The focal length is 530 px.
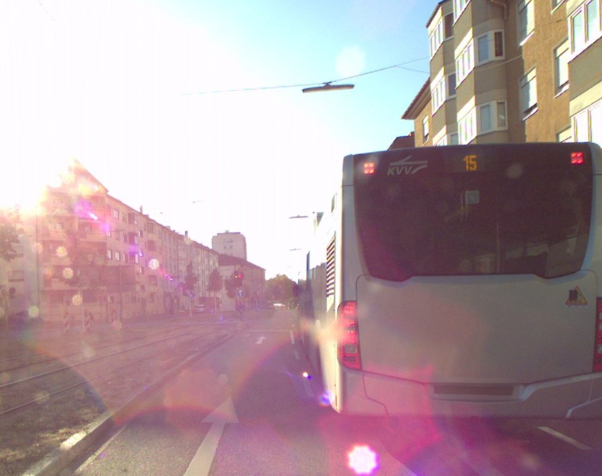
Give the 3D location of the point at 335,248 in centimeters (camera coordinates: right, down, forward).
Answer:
(31, 12, 578)

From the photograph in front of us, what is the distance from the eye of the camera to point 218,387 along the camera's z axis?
9.53 m

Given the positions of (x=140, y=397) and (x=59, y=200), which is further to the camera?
(x=59, y=200)

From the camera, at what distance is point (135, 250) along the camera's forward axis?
7294cm

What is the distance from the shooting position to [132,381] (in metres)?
9.46

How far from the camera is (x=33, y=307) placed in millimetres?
55150

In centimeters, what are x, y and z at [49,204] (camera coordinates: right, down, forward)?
(-2807, -383, 5588)

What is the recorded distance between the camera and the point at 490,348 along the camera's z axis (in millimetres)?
5456

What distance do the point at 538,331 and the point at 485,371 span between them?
59cm

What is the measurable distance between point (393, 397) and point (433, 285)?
1.14 metres

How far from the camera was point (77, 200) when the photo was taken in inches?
2304

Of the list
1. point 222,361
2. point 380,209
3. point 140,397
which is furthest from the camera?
point 222,361

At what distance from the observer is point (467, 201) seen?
562 centimetres

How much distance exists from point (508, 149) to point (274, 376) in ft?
22.9

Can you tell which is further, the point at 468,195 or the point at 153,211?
the point at 153,211

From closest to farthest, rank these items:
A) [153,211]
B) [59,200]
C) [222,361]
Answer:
[222,361]
[153,211]
[59,200]

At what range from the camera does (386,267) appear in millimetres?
5487

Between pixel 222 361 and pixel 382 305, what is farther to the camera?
pixel 222 361

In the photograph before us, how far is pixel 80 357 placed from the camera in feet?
51.9

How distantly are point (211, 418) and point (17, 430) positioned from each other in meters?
2.50

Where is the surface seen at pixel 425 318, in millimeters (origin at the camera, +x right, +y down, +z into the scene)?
(1158, 794, 5452)

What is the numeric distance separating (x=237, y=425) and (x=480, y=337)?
306 centimetres

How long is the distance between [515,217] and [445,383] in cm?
168
